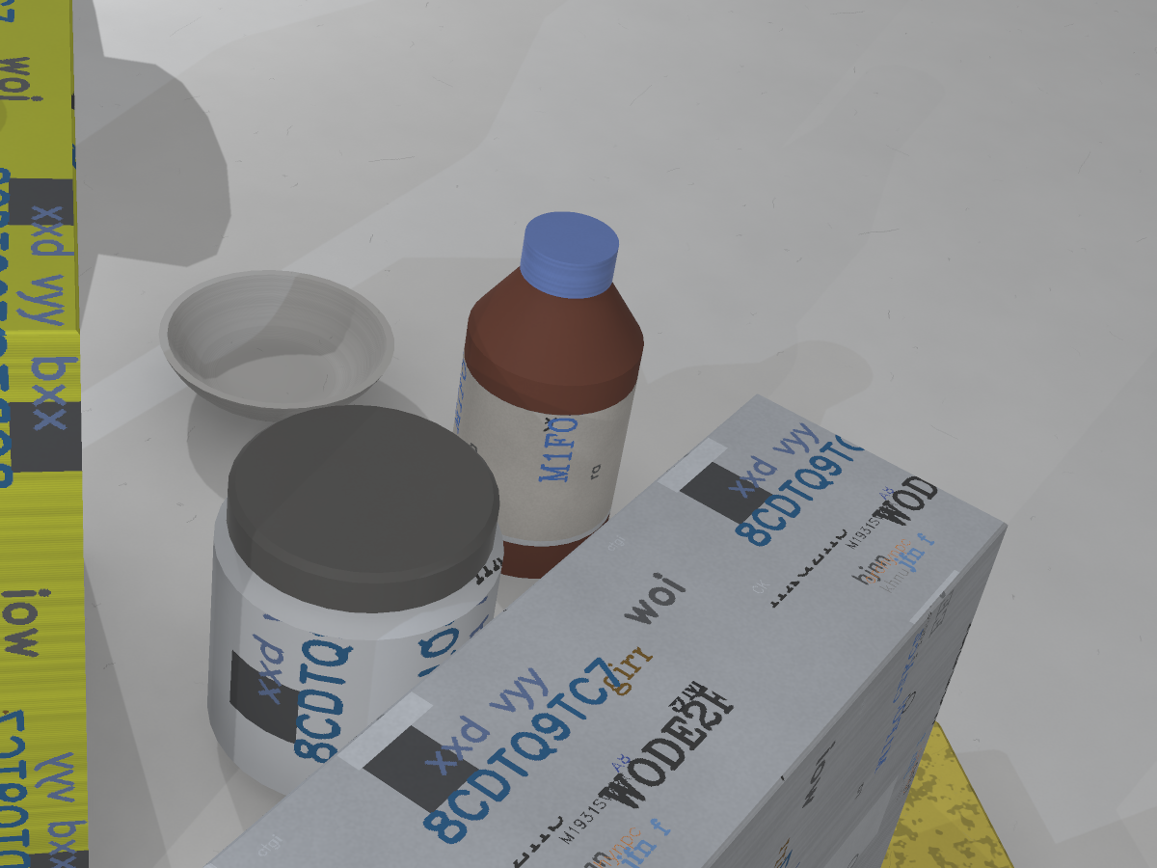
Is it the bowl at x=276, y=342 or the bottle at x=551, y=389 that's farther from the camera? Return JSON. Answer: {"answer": "bowl"}
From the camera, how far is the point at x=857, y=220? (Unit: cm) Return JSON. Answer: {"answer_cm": 88.6}
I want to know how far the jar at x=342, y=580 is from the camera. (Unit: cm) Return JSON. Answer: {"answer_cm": 52.1}
